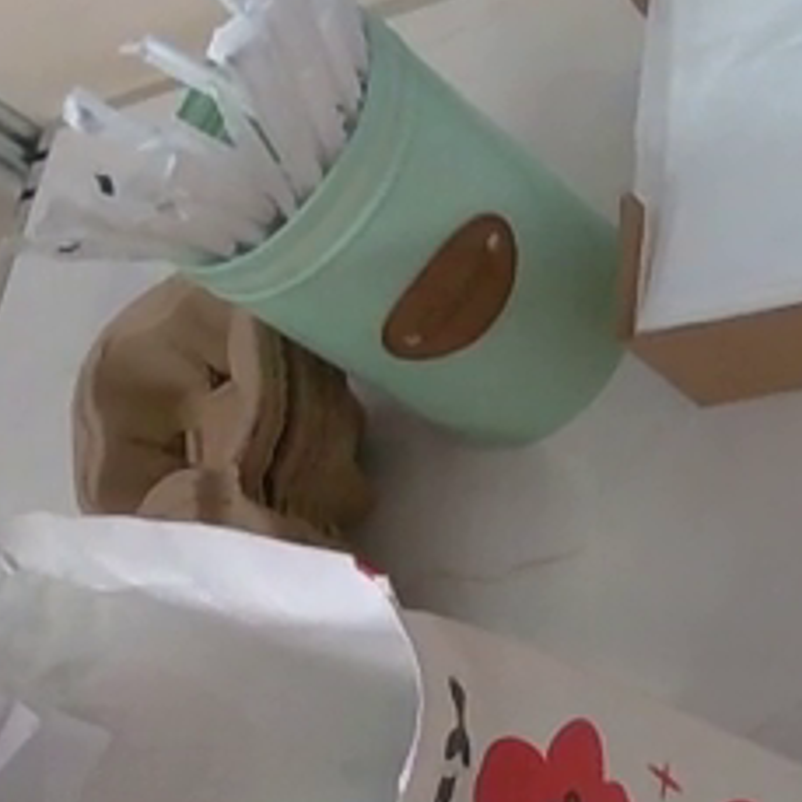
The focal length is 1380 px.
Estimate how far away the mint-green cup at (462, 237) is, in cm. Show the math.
Real size ≈ 9.6 cm
Opposite edges: (359, 376), (526, 152)
Size in pixels = √((526 − 359)² + (376 − 152)²) = 279 px
Distance = focal length × real size ÷ size in pixels = 1380 × 9.6 ÷ 279 = 47.5 cm
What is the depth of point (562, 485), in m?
0.516
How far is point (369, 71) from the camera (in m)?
0.416
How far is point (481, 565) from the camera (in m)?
0.530
